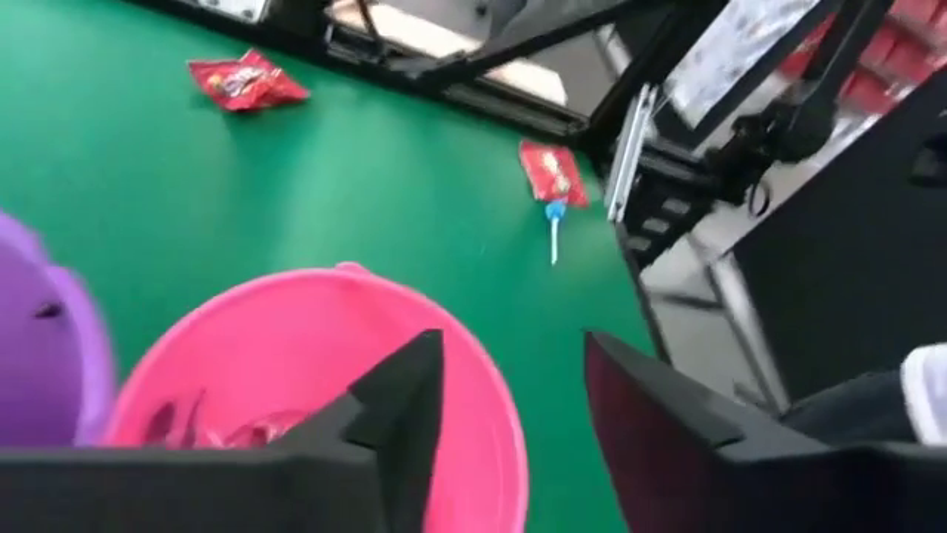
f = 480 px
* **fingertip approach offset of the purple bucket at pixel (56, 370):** 6.2 centimetres
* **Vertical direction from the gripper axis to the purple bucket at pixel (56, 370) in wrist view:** Down
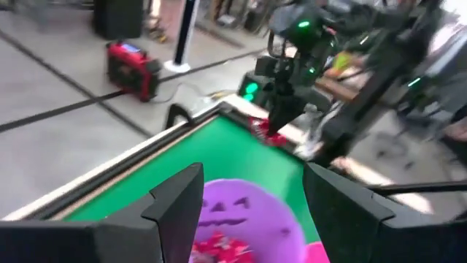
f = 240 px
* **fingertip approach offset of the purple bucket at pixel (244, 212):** 24.3 centimetres
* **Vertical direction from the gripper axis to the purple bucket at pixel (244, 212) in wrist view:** Down
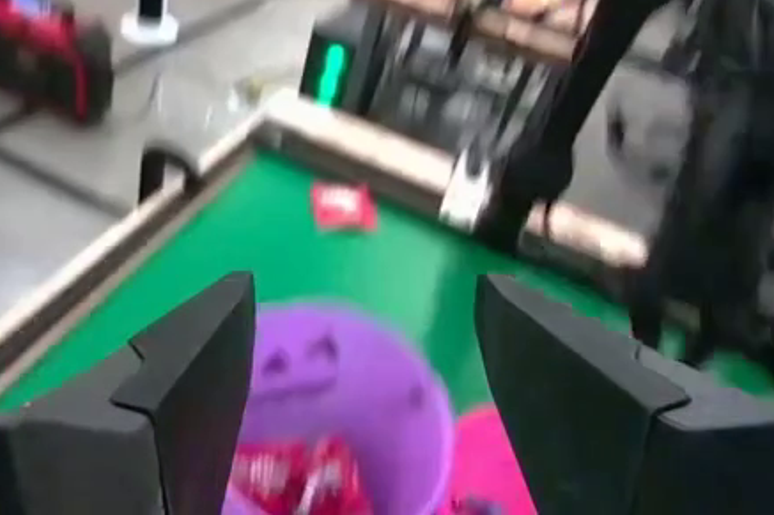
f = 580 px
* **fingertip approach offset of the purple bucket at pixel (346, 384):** 30.2 centimetres
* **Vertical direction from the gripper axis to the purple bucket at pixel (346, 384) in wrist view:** Down
